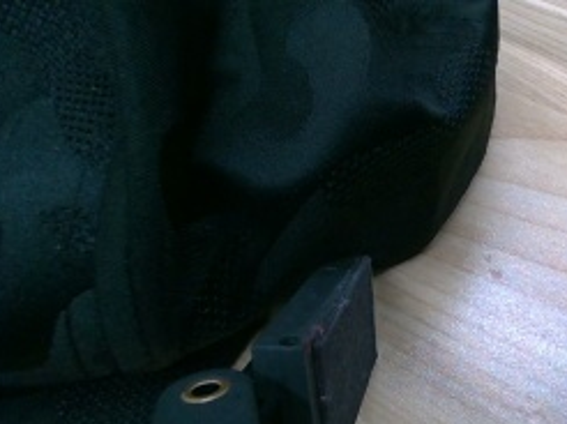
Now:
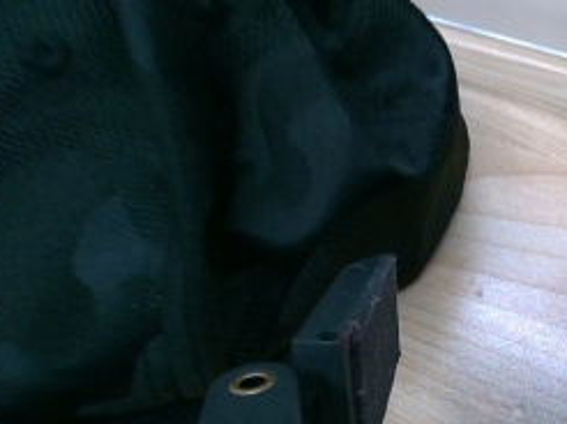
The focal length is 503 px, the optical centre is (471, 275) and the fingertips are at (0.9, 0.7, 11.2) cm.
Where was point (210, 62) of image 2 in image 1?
out of view
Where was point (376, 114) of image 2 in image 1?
[398, 39]
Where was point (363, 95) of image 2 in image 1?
[382, 15]
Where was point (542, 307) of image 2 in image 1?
out of view
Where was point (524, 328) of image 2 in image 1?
[548, 319]
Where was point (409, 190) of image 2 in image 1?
[434, 134]
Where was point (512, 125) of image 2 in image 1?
[546, 83]
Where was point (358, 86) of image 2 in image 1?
[380, 2]
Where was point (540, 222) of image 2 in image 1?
out of view
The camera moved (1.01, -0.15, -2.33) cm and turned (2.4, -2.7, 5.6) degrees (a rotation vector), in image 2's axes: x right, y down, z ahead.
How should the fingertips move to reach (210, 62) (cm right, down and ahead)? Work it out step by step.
Match in image 1: out of view, so can't triangulate
Depth: about 10.6 cm
Right of the camera = (x - centre x) * depth / focal length = (210 - 471) * 10.6 / 503 = -5.5 cm
Down from the camera = (y - centre y) * depth / focal length = (62 - 275) * 10.6 / 503 = -4.5 cm
Offset = (right, down, depth) - fingertips = (-5.5, -4.5, 10.6) - (0.9, 0.7, 11.2) = (-6.4, -5.2, -0.6) cm
Between the fingers? no
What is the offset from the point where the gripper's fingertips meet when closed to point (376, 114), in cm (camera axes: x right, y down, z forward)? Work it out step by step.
Match in image 1: (398, 39)
Lens distortion: small
Without the rotation = (398, 39) rotated by (-2.4, 2.7, -5.6) degrees = (402, 72)
Shift in y = 72 - 114 = -42 px
Pixels from centre = 72 - 275 = -203 px
Depth = (focal length * move down - pixels from centre * move ahead) / shift = (503 * (-0.15) - (-203) * (-2.33)) / (-42) = (-75.45 - 472.99) / (-42) = -548.44 / (-42) = 13.1 cm
Right of the camera = (x - centre x) * depth / focal length = (376 - 471) * 13.1 / 503 = -2.5 cm
Down from the camera = (y - centre y) * depth / focal length = (114 - 275) * 13.1 / 503 = -4.2 cm
Offset = (right, down, depth) - fingertips = (-2.5, -4.2, 13.1) - (0.9, 0.7, 11.2) = (-3.4, -4.9, 1.9) cm
Between the fingers? no
